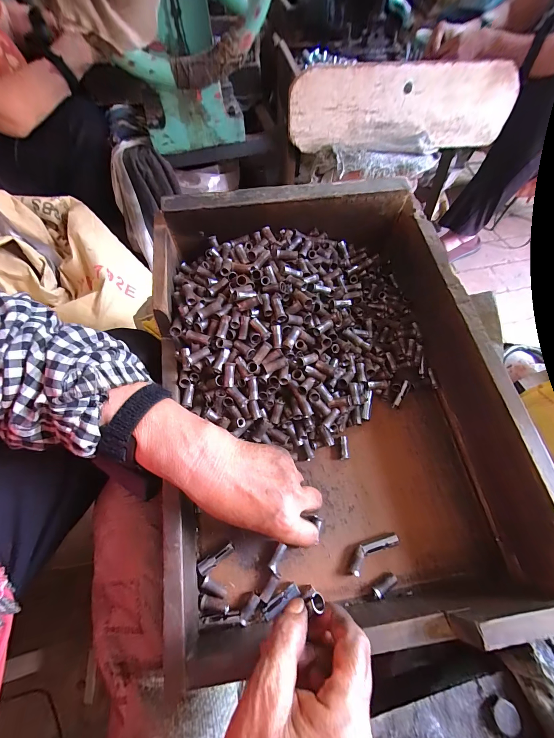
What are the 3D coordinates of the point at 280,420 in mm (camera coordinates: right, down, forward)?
(3, 56, 327)

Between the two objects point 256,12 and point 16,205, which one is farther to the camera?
point 16,205

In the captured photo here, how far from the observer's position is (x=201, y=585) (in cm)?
27.9

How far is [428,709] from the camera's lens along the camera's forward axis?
228 mm

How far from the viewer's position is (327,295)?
0.355m

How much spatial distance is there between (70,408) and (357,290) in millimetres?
339

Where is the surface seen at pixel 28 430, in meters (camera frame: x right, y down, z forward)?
(-0.207, 0.051, 0.249)

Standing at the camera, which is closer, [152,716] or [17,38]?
[152,716]

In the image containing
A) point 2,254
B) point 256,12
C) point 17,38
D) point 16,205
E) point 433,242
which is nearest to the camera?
point 433,242

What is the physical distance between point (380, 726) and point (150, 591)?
0.211m

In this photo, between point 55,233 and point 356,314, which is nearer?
point 356,314

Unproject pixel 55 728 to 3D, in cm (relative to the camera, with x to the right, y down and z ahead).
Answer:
(-36.9, 59.8, 49.7)

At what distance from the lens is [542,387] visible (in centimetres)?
40.1

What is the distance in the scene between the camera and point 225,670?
226 millimetres

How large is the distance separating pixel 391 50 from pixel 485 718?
1.382m

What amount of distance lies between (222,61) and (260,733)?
823 mm

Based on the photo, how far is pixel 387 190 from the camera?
0.361 meters

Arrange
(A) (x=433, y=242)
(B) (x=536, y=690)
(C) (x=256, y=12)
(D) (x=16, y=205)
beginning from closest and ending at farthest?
(B) (x=536, y=690) → (A) (x=433, y=242) → (C) (x=256, y=12) → (D) (x=16, y=205)

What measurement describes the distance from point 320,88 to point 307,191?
445 mm

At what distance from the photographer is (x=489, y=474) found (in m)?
0.338

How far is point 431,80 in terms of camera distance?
24.51 inches

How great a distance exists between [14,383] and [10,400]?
15mm

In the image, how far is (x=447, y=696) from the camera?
0.232 meters
